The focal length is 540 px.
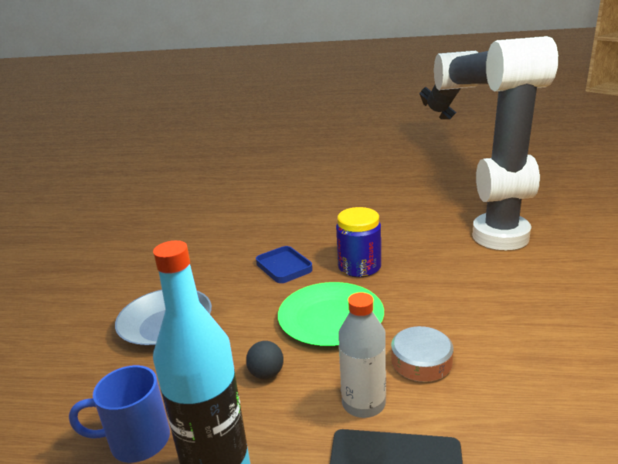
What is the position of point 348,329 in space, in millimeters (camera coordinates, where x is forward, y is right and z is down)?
(646, 46, 116)

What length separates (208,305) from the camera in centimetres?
89.7

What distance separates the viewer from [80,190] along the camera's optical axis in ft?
4.80

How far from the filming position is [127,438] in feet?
2.08

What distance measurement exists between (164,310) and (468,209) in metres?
0.68

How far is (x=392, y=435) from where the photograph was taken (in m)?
0.65

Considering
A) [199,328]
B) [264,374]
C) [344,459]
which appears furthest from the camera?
[264,374]

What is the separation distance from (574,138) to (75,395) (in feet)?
4.72

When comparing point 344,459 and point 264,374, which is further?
point 264,374

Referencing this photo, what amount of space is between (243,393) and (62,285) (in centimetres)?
48.8

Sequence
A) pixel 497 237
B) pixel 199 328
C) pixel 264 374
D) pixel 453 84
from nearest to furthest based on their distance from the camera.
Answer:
1. pixel 199 328
2. pixel 264 374
3. pixel 497 237
4. pixel 453 84

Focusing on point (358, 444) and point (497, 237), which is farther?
point (497, 237)

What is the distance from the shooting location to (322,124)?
6.084ft

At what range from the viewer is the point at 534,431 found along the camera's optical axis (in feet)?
2.14

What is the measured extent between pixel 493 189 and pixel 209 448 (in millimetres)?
677

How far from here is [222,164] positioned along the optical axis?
5.154 ft

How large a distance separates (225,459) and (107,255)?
671mm

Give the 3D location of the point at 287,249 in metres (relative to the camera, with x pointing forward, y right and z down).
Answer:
(1.079, -0.042, 0.035)

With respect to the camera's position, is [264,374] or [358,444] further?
[264,374]

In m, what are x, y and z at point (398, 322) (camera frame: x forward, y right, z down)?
(0.858, 0.142, 0.144)

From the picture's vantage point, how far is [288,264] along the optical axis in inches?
40.83

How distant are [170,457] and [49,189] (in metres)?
1.06

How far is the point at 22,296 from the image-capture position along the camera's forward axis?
1005 mm
